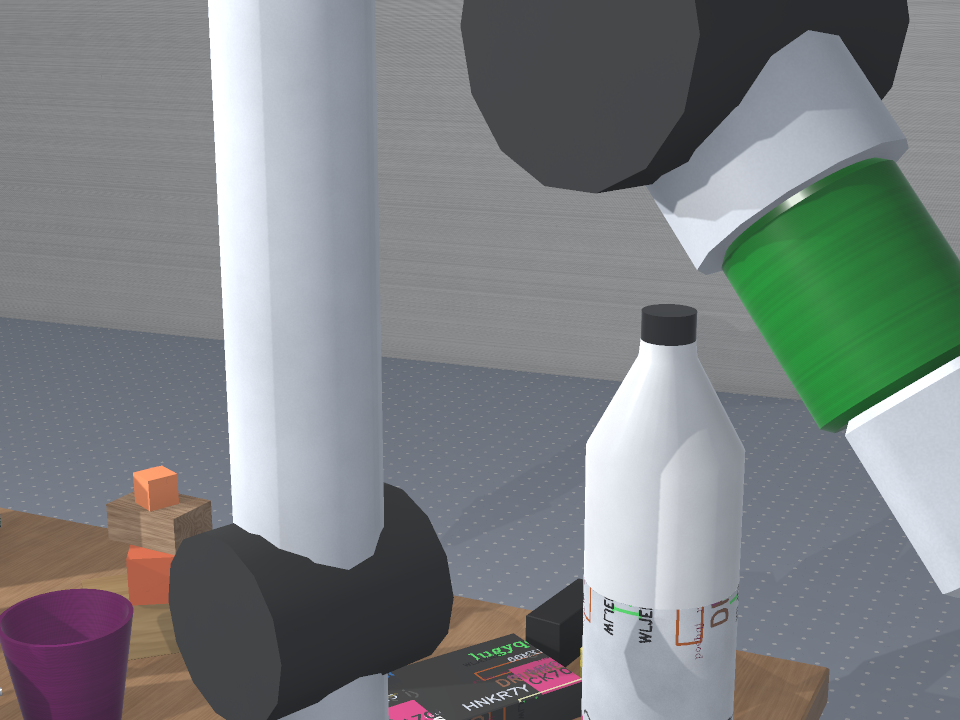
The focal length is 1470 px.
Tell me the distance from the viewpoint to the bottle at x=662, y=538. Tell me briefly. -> Approximately 78.4 cm.
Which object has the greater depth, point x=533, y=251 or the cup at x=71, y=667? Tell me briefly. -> I'd go with point x=533, y=251.
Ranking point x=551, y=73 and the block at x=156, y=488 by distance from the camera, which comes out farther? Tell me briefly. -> The block at x=156, y=488 is deeper.
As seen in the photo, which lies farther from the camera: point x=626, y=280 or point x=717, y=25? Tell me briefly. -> Point x=626, y=280 is the farther one.
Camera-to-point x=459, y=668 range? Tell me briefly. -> Maybe 100.0 cm.
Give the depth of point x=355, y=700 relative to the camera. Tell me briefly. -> 70.6 cm.
